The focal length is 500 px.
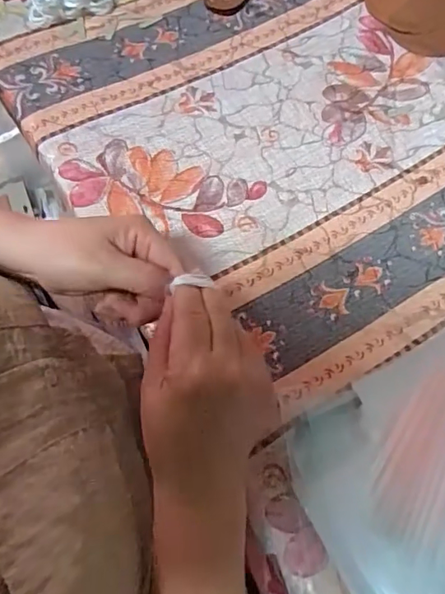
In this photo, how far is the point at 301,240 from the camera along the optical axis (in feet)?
1.37

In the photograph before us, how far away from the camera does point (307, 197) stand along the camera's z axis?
0.43 meters

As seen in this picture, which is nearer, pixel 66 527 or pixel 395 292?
pixel 66 527

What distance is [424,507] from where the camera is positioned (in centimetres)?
33.2

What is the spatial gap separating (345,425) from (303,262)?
0.13 metres

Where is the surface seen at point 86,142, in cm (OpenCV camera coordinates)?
(-12.1, -14.0, 42.9)

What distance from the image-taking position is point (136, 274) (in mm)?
316

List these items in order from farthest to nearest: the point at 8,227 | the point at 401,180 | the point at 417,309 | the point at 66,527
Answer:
1. the point at 401,180
2. the point at 417,309
3. the point at 8,227
4. the point at 66,527

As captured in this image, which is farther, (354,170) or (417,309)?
(354,170)

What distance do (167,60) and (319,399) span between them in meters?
0.34

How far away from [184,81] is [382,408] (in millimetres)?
338

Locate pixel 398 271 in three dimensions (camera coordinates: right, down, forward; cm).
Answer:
(14.6, -2.4, 41.0)

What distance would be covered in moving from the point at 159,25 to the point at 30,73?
0.14m

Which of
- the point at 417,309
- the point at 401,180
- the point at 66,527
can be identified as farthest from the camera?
the point at 401,180

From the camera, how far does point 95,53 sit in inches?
18.05

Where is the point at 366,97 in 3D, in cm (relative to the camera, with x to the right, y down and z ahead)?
(14.1, -19.6, 46.2)

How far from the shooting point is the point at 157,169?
0.43 m

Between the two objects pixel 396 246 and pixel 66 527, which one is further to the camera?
pixel 396 246

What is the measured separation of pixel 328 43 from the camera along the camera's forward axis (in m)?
0.48

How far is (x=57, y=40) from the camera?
1.504 ft

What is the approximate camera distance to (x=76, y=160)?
422 millimetres

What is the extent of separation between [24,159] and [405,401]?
0.85 m

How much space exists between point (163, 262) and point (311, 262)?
13.6 centimetres
